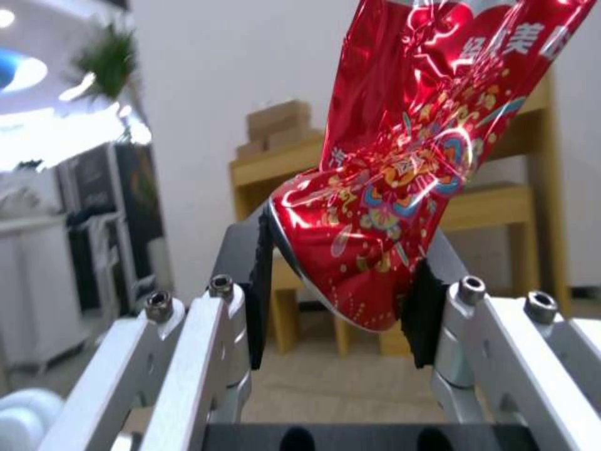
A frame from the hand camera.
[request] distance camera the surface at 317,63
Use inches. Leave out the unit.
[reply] 72.1
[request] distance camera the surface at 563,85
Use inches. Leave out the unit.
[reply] 54.4
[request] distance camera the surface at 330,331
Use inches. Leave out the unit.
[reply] 66.2
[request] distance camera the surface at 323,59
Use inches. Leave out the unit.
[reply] 71.4
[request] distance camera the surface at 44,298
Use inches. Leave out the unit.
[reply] 82.6
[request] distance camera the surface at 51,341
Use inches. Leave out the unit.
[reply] 83.1
